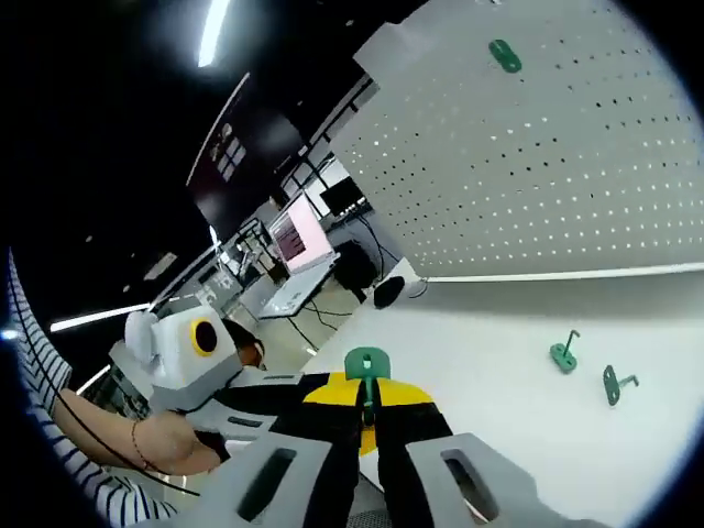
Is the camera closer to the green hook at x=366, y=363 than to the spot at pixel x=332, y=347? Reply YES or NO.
YES

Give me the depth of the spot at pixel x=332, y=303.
That's 292.6 cm.

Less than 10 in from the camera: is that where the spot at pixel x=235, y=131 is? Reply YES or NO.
NO

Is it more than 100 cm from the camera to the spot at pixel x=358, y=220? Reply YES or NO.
YES

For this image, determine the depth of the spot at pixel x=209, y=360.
Roughly 12.6 cm from the viewpoint.

